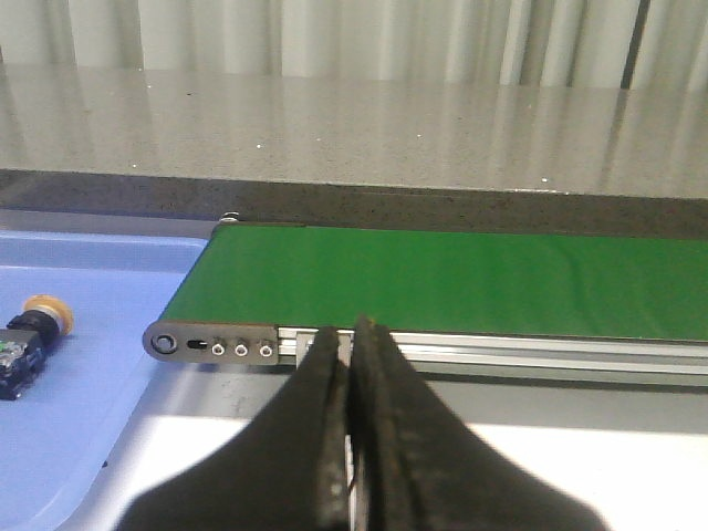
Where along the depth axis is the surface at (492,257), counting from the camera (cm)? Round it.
Around 42 centimetres.
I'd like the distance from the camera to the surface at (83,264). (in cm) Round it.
53 centimetres, roughly.
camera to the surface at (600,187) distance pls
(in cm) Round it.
The camera is 51 centimetres from the surface at (600,187).
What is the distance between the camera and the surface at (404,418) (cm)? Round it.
It's about 8 centimetres away.
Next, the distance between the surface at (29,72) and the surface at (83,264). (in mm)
Somewhere around 674 millimetres.
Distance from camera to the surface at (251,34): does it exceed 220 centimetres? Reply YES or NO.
NO
